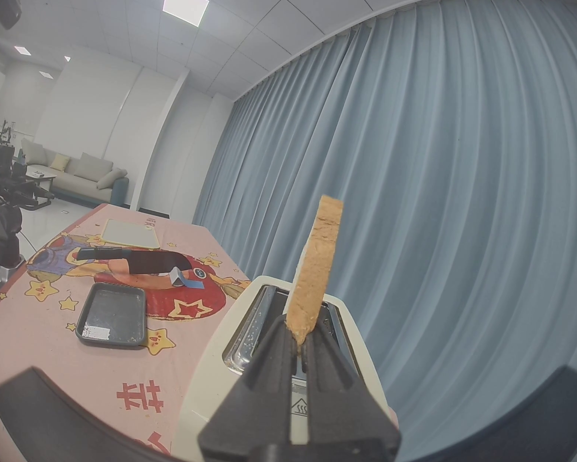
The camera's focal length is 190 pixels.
- distance camera to point (212, 200): 295.4 centimetres
- camera-to-point (258, 257) distance: 151.0 centimetres
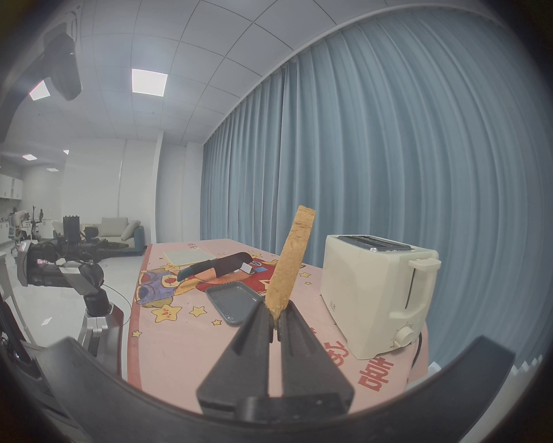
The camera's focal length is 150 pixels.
- distance camera to the toaster at (376, 292): 15.7 centimetres
- camera-to-point (142, 191) distance: 284.9 centimetres
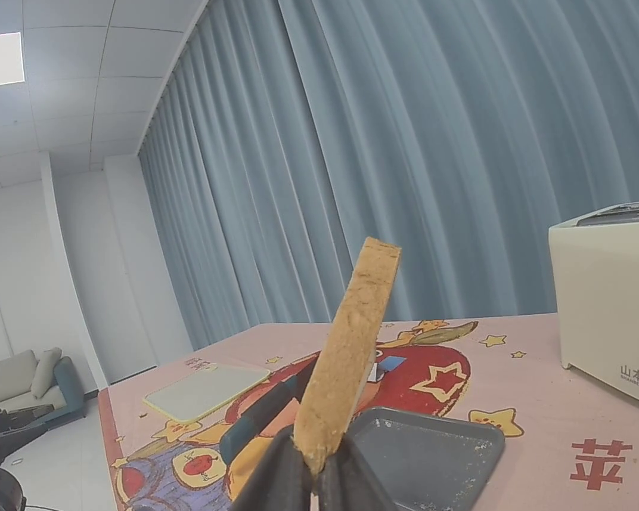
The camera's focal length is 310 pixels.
- distance camera to point (495, 266): 94.5 centimetres
- camera-to-point (53, 180) distance: 307.6 centimetres
